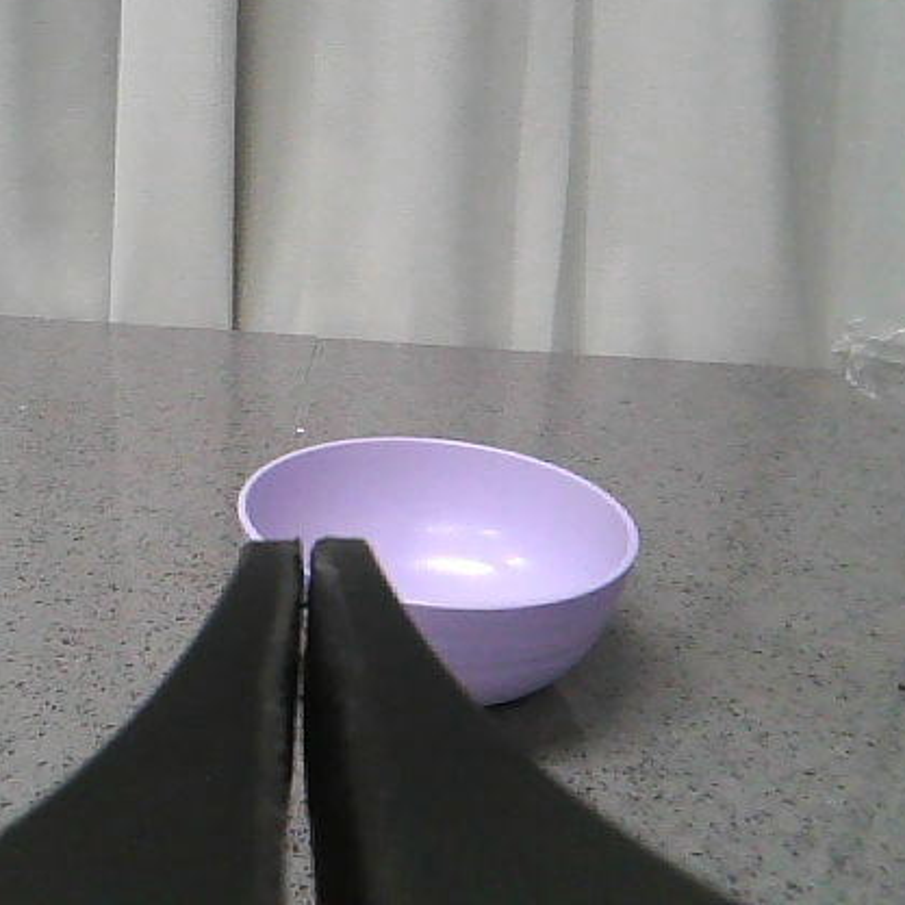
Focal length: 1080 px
- what sideways move puts the gripper in line with the bowl? In cm, please.
- 7.6 cm right
- So how far away from us is the bowl in this picture? In cm, please.
- 41.0 cm
